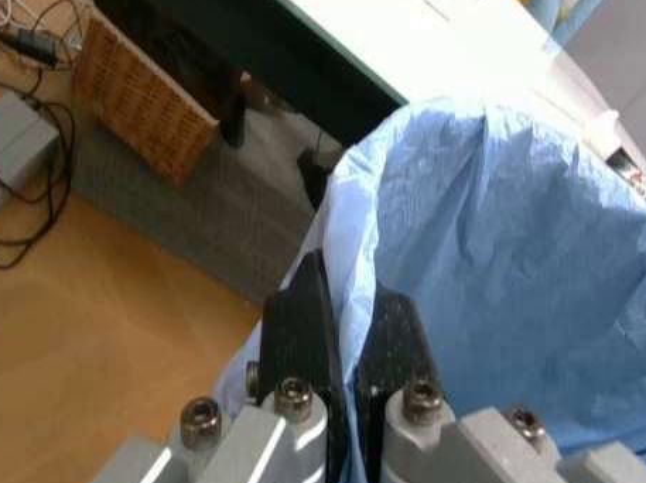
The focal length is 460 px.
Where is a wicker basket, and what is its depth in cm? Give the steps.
Pixel: (134, 98)
Edges: (109, 127), (162, 69)
Span in pixels = √((162 − 109)² + (127 − 69)²) = 79 px
Actual span ≈ 17.1 cm
Depth = focal length × actual span / span in pixels = 460 × 17.1 / 79 = 99.6 cm
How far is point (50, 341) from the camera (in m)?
0.853
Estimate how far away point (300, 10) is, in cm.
23.4
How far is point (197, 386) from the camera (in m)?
0.981
